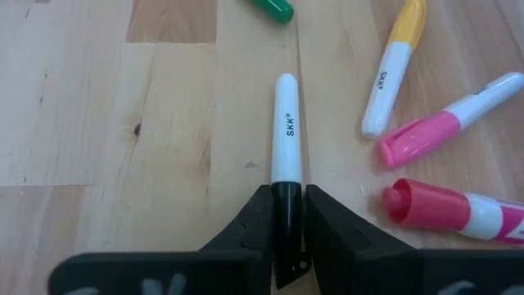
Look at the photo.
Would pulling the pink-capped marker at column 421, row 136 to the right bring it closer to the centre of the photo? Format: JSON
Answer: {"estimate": "no"}
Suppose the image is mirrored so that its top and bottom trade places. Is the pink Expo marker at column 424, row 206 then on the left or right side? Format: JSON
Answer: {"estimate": "right"}
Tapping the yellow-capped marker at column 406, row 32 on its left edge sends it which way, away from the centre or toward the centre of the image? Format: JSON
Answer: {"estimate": "away from the centre"}
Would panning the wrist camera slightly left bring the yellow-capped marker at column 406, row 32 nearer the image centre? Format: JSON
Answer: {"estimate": "no"}
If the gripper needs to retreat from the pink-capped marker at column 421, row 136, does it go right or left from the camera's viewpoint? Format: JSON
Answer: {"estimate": "left"}
